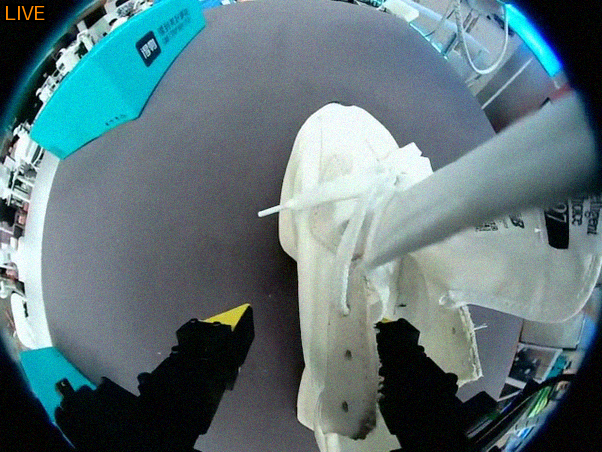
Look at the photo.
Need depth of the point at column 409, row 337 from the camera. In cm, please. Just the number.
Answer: 6.4
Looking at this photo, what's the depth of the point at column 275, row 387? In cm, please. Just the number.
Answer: 13.5
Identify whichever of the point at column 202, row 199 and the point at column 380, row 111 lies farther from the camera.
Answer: point at column 380, row 111
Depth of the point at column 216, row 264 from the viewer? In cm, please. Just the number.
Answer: 15.3
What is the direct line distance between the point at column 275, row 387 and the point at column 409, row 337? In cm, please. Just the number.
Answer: 13.5
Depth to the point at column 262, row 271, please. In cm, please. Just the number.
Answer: 15.4
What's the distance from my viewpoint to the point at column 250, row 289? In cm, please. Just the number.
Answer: 15.1
